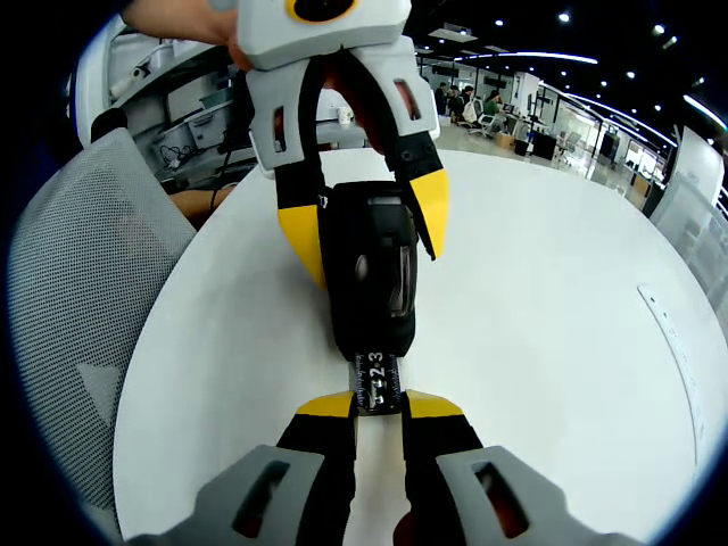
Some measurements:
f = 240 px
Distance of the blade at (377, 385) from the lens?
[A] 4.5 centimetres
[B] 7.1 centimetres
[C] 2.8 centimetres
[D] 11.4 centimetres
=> [D] 11.4 centimetres
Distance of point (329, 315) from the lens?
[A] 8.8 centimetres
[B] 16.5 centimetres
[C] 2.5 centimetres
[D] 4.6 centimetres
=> [B] 16.5 centimetres
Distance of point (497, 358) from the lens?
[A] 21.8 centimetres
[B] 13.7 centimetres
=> [B] 13.7 centimetres
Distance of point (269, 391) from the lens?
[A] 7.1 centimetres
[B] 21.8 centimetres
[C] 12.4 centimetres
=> [C] 12.4 centimetres
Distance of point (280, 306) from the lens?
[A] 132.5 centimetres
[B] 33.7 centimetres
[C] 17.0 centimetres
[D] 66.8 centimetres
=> [C] 17.0 centimetres
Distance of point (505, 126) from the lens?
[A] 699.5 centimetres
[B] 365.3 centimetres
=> [B] 365.3 centimetres
